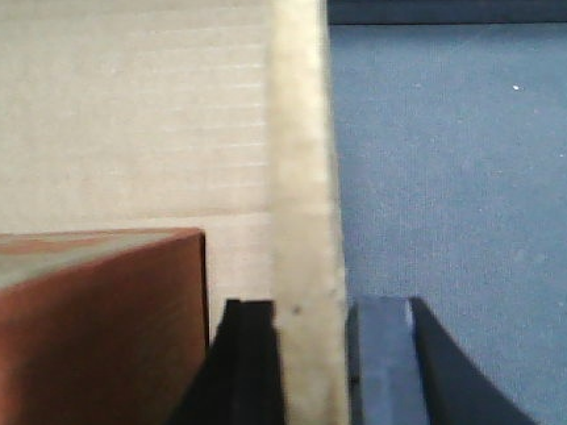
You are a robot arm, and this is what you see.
- Find which of point (53, 309) and point (550, 291) lies farther from the camera.
- Farther: point (550, 291)
- How far does point (19, 76) lie from the point of view of this shot (millimeters)?
- Maybe 272 mm.
- Could you estimate how far point (266, 380) is from the camera (millimeters)?
- Approximately 90 mm.
- What is the depth value of point (111, 398) (millimeters)?
- 157 mm or so.
- Give me the range from the camera to point (117, 59). Answer in millimeters.
- Maybe 268 mm.
- Guess how far point (375, 329) is from the lens. Answer in millimeters.
- Around 98 mm.
